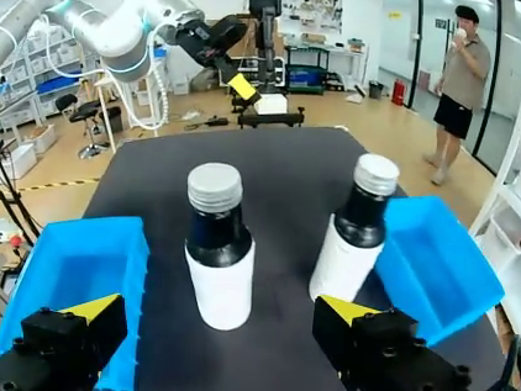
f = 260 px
Operator: Ignore everything else; how wide is the bottle seen at 219,243? (in centimeters)
Robot: Around 5.9 cm.
Operator: Grasp planning: width of the cap seen at 214,181? (in centimeters)
Robot: Around 3.9 cm.
